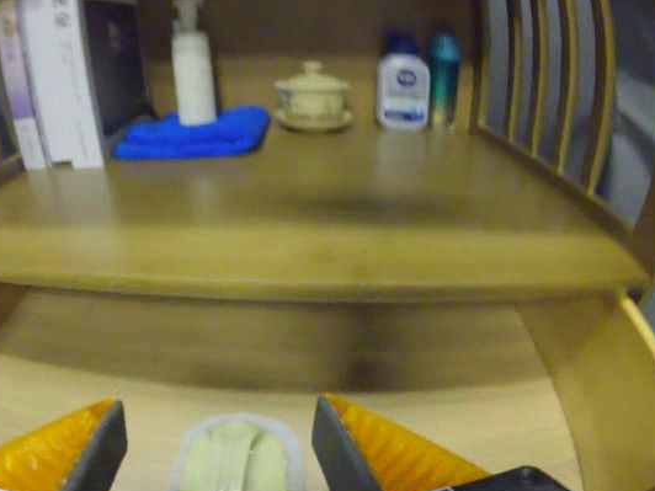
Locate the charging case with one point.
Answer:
Not found.
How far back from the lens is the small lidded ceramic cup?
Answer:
39.1 centimeters.
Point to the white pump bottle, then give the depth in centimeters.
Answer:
<192, 65>, 38.2 centimeters
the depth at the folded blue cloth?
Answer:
34.5 centimeters.
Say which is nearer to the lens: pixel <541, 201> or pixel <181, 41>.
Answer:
Pixel <541, 201>.
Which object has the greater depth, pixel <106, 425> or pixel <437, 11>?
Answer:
Pixel <437, 11>.
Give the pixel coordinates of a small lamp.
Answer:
Not in view.
